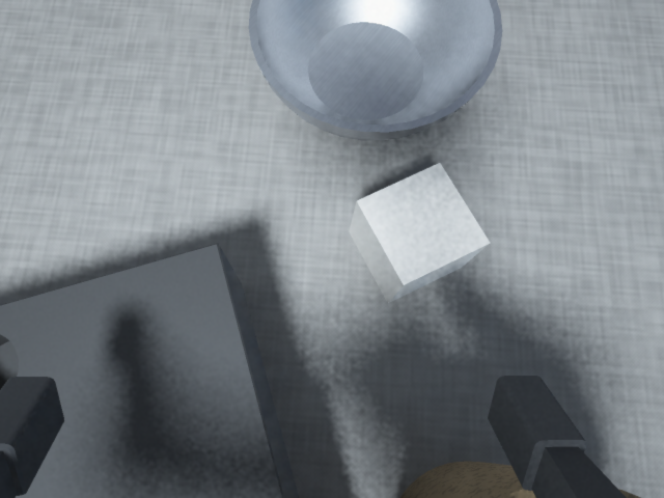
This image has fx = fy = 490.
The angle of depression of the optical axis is 73°.
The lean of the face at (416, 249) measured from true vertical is 90°.
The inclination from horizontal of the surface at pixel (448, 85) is 49°.
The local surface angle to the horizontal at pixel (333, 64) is 0°.
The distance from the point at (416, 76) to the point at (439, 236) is 0.090 m.
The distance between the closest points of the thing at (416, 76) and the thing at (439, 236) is 0.015 m.
